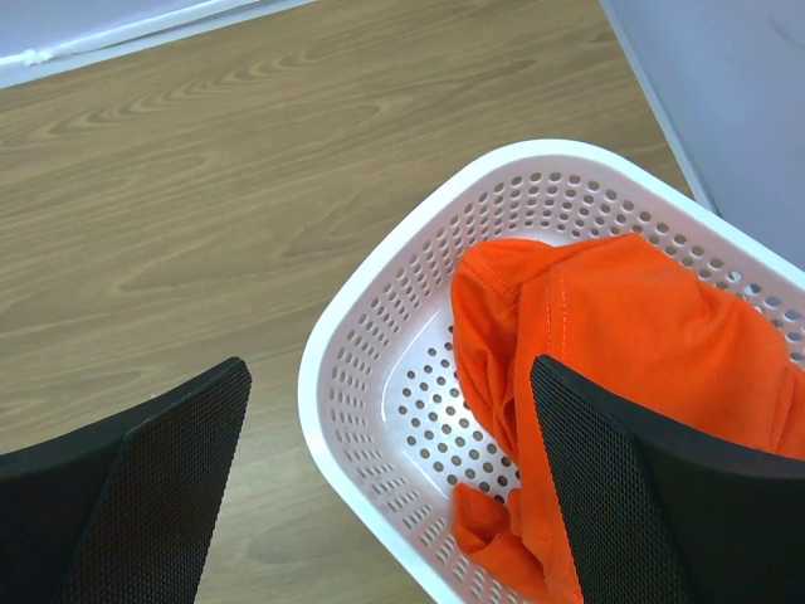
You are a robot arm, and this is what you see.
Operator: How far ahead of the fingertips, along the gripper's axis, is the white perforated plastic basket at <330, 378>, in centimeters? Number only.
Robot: 6.6
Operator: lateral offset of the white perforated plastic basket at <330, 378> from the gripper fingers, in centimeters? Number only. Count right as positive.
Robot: -3.6
